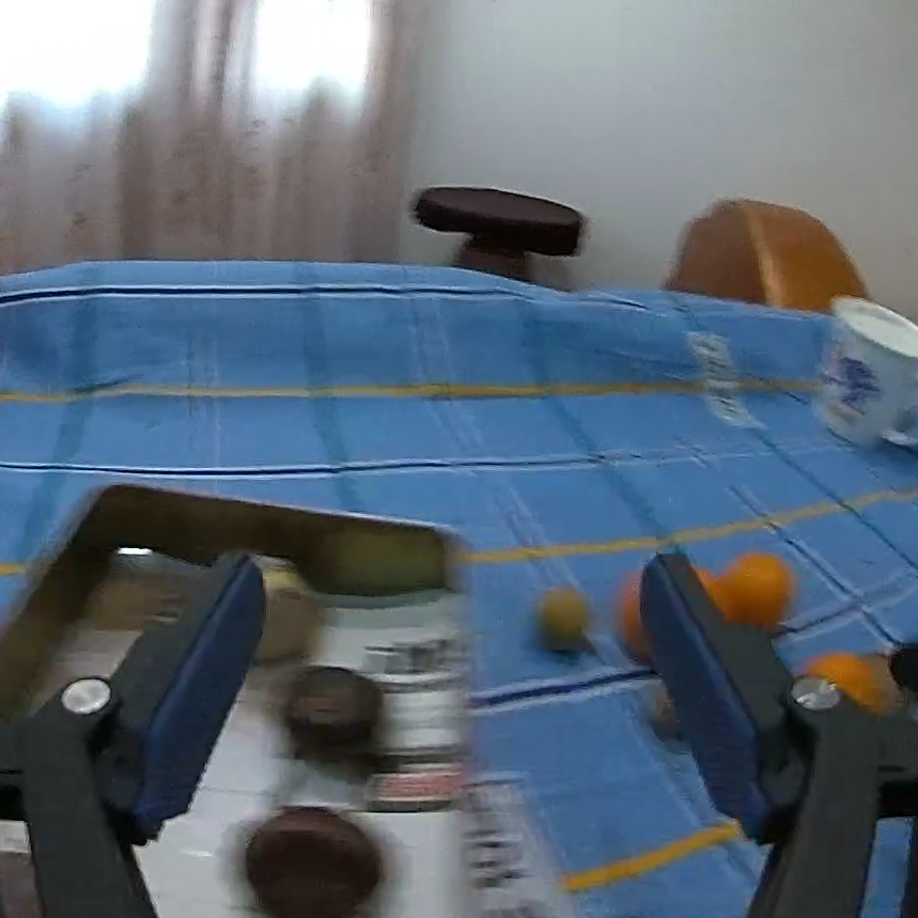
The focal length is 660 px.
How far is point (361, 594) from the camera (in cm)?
25.9
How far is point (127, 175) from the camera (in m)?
1.238
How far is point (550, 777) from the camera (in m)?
0.194
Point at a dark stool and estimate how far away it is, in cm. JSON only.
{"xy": [507, 226], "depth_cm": 206.6}
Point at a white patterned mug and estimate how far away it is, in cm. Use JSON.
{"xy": [881, 390], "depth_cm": 43.8}
